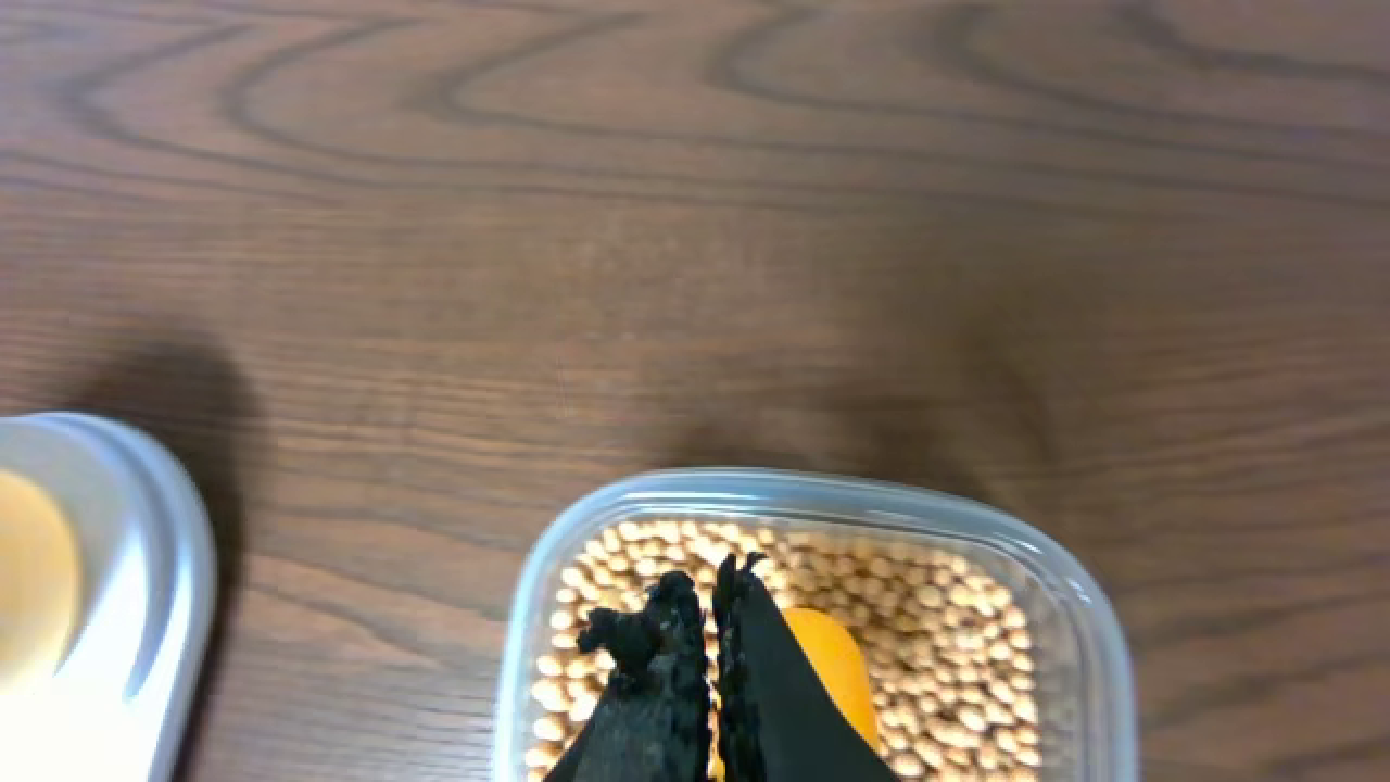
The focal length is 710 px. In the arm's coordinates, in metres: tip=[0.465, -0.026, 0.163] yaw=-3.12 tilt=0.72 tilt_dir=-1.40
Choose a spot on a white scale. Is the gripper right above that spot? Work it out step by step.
White scale: at (90, 728)
Spot straight below the gripper: (747, 613)
Offset right in the picture ≈ -0.232 m
Offset up in the picture ≈ -0.042 m
Picture right, in the arm's axes = (cos(yaw), sin(yaw)) = (cos(-3.12), sin(-3.12)) = (-1.000, -0.022)
Picture up, in the arm's axes = (-sin(yaw), cos(yaw)) = (0.022, -1.000)
Move = offset right * picture right + offset up * picture up = -0.232 * (-1.000, -0.022) + (-0.042) * (0.022, -1.000) = (0.231, 0.047) m
New position = tip + move = (0.465, -0.026) + (0.231, 0.047) = (0.696, 0.021) m
Distance to move = sqrt(0.231^2 + 0.047^2) = 0.236 m
Lined up (within 0.02 m)? 0.236 >= 0.02, so no
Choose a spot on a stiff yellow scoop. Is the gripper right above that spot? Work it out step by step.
Stiff yellow scoop: at (40, 574)
Spot straight below the gripper: (747, 613)
Offset right in the picture ≈ -0.236 m
Offset up in the picture ≈ 0.010 m
Picture right, in the arm's axes = (cos(yaw), sin(yaw)) = (cos(-3.12), sin(-3.12)) = (-1.000, -0.022)
Picture up, in the arm's axes = (-sin(yaw), cos(yaw)) = (0.022, -1.000)
Move = offset right * picture right + offset up * picture up = -0.236 * (-1.000, -0.022) + 0.010 * (0.022, -1.000) = (0.236, -0.005) m
New position = tip + move = (0.465, -0.026) + (0.236, -0.005) = (0.701, -0.031) m
Distance to move = sqrt(0.236^2 + (-0.005)^2) = 0.236 m
Lined up (within 0.02 m)? 0.236 >= 0.02, so no
